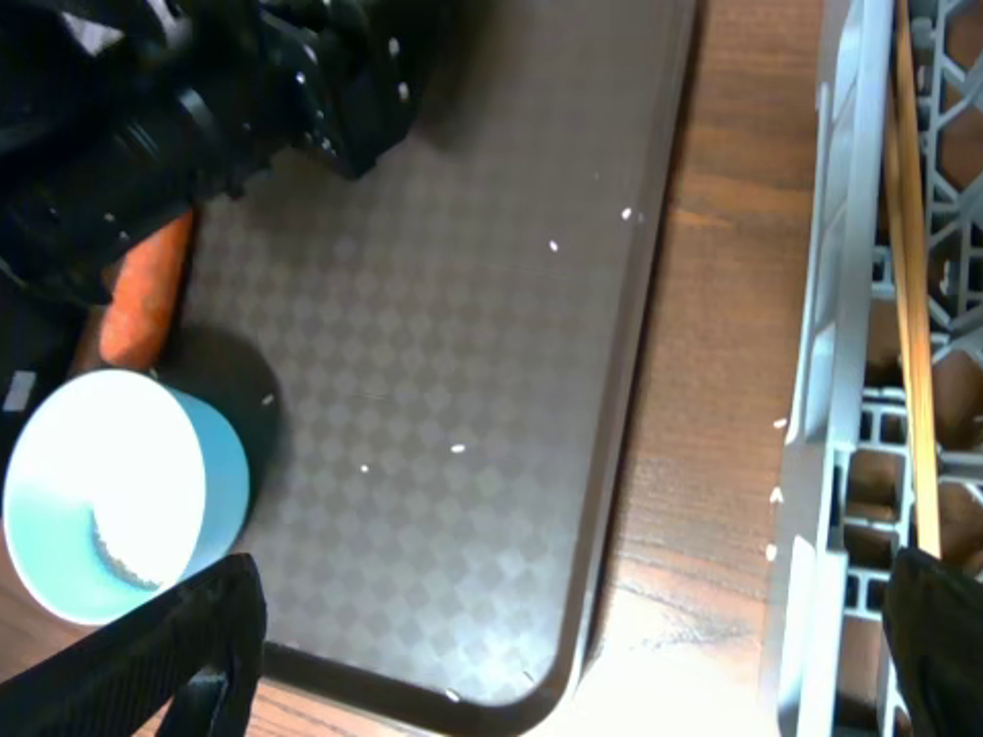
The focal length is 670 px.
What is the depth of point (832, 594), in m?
0.192
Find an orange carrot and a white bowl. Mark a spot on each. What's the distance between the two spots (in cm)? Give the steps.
Orange carrot: pixel (146, 287), depth ≈ 35.7 cm
White bowl: pixel (115, 492), depth ≈ 35.5 cm
Gap across the image ≈ 11.2 cm
Depth gap = 35.7 − 35.5 = 0.2 cm
Total distance = √(gap across the image² + depth gap²) = √(11.2² + 0.2²) = 11.2 cm
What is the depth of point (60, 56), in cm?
19.4
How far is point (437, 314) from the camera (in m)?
0.339
